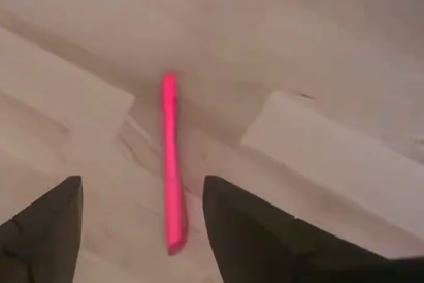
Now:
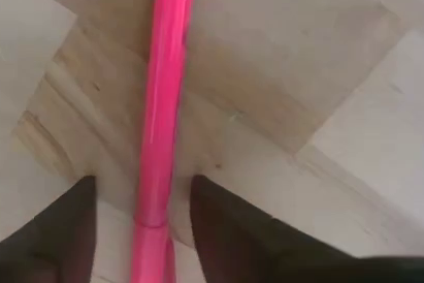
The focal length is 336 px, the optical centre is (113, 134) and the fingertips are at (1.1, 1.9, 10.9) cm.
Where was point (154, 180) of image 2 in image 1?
[170, 160]
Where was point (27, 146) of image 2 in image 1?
[118, 150]
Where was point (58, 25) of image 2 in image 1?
[126, 100]
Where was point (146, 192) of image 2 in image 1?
[167, 166]
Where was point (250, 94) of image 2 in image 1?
[211, 123]
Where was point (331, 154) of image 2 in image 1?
[253, 145]
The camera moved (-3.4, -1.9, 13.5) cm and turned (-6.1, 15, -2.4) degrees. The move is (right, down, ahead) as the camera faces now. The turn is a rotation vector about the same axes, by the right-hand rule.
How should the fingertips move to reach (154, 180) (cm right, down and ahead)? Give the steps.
Match in image 1: (170, 160)
Lens distortion: small
Corrected for the turn = (170, 160) rotated by (6.1, -15, 2.4) degrees = (81, 124)
Parallax in x = 81 - 154 = -73 px
Pixels from centre = 81 - 113 = -32 px
Depth = (focal length × move right - pixels from centre × move ahead) / parallax = (336 × (-3.4) - (-32) × 13.5) / (-73) = (-1142.4 - (-432)) / (-73) = -710.4 / (-73) = 9.7 cm
Right of the camera = (x - centre x) × depth / focal length = (154 - 113) × 9.7 / 336 = 1.2 cm
Down from the camera = (y - centre y) × depth / focal length = (180 - 134) × 9.7 / 336 = 1.3 cm
From the fingertips = (right, down, depth) - fingertips = (1.2, 1.3, 9.7) - (1.1, 1.9, 10.9) = (0.1, -0.6, -1.2) cm
Is that point where the fingertips would close? yes
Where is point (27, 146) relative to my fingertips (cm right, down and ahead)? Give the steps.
Match in image 1: (118, 150)
Lens distortion: small, but the point shifts too little to triangulate reliably
Estimated depth ≈ 10.2 cm
Right of the camera = (x - centre x) × depth / focal length = (27 - 113) × 10.2 / 336 = -2.6 cm
Down from the camera = (y - centre y) × depth / focal length = (146 - 134) × 10.2 / 336 = 0.4 cm
From the fingertips = (right, down, depth) - fingertips = (-2.6, 0.4, 10.2) - (1.1, 1.9, 10.9) = (-3.7, -1.5, -0.7) cm
Is that point where the fingertips would close? maybe
